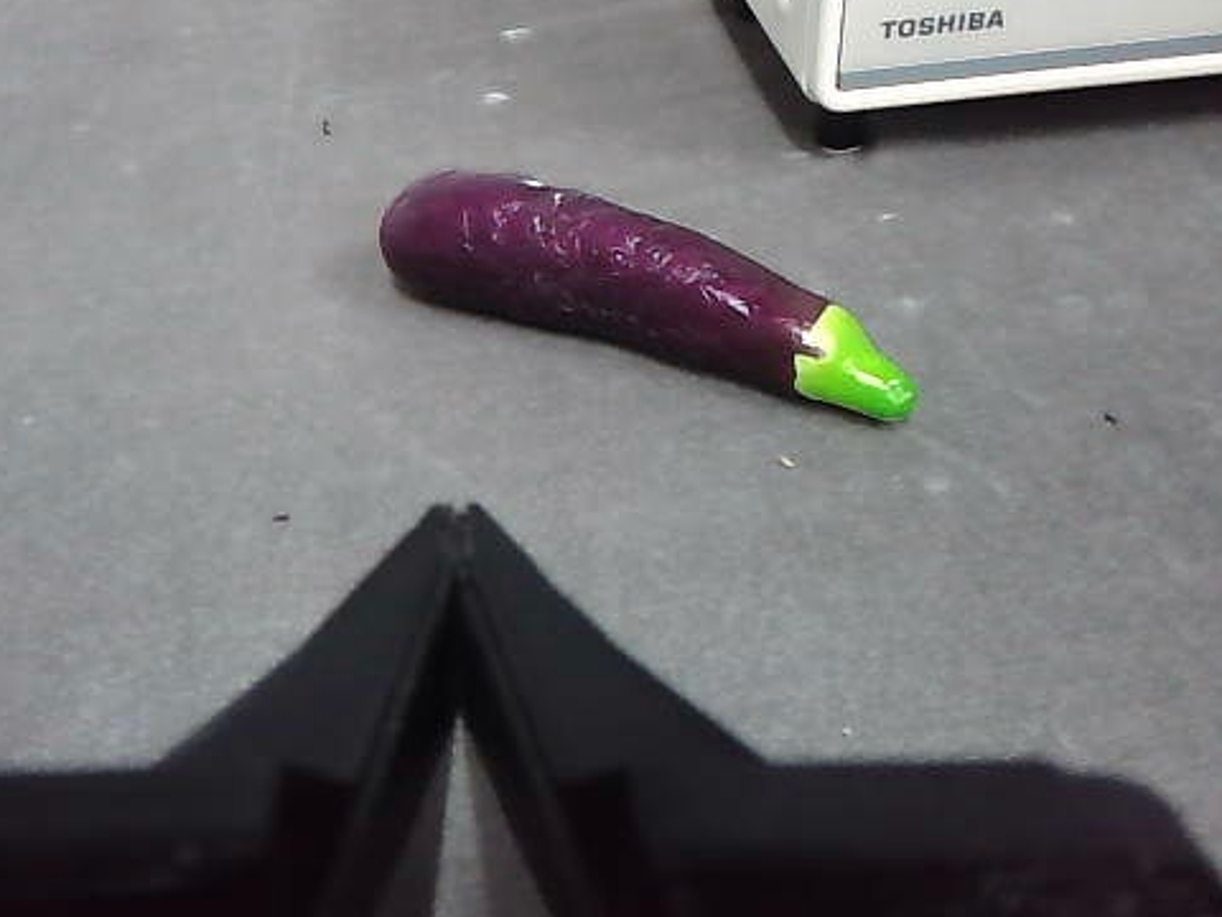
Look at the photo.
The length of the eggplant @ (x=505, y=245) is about 15.5 cm.
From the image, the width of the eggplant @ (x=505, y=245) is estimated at 3.8 cm.
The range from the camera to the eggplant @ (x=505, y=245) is 35.0 cm.
